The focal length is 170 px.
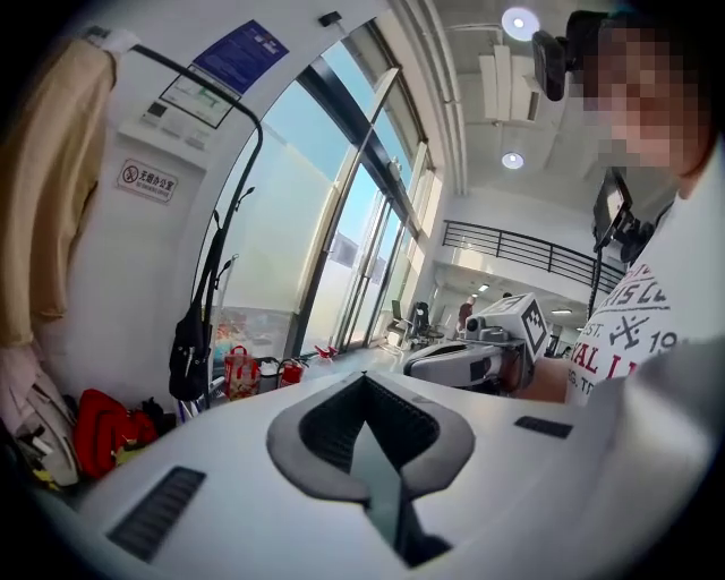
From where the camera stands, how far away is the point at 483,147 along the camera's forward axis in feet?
9.730

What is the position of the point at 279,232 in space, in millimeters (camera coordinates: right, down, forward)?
(-637, -432, 1203)

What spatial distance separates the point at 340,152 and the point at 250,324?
1.790 metres

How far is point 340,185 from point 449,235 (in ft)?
13.478

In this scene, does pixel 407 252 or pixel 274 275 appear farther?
pixel 407 252

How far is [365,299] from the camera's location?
2.521m

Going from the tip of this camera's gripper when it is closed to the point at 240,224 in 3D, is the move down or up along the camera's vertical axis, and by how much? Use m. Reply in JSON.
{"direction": "up", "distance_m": 0.475}

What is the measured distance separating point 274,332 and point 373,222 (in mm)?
1729

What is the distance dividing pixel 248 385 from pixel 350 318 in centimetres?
149.3

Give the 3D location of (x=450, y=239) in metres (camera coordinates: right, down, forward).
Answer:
(2.516, -1.422, 4.495)

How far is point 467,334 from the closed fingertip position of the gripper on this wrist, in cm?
18.4

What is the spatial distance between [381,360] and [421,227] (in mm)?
2978

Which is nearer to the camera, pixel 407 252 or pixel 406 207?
pixel 406 207

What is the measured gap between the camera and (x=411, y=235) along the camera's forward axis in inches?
136.97

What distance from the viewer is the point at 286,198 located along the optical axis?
115.5 centimetres

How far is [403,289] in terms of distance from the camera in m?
3.745

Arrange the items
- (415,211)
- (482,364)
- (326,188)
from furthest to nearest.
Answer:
(415,211) → (326,188) → (482,364)

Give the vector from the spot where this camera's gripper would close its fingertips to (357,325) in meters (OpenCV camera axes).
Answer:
(-0.085, 0.506, 2.462)

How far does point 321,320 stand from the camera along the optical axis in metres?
1.867

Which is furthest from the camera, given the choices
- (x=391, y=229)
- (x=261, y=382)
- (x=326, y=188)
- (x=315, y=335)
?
(x=391, y=229)

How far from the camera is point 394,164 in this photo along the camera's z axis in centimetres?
196.5

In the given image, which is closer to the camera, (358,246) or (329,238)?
(329,238)

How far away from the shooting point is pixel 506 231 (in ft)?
12.117

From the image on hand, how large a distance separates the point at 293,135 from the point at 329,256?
1113mm

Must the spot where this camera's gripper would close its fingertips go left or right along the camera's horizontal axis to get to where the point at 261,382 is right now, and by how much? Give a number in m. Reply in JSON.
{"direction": "left", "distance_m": 0.698}

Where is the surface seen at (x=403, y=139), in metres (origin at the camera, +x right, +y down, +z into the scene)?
(0.728, -2.630, 2.405)

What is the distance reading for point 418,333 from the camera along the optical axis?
12.869 ft
